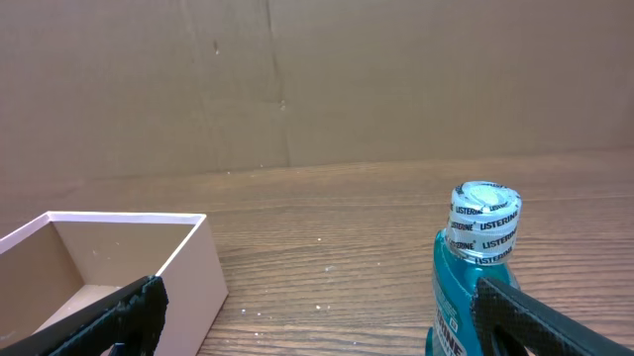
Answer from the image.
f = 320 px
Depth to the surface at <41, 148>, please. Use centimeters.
65.8 centimeters.
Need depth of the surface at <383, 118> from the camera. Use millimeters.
586 millimeters.
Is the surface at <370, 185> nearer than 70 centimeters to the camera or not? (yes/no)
Yes.
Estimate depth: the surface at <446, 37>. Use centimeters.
52.0 centimeters.
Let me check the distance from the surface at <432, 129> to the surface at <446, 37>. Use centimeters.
15.6 centimeters.
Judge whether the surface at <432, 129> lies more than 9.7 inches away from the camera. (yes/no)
Yes.
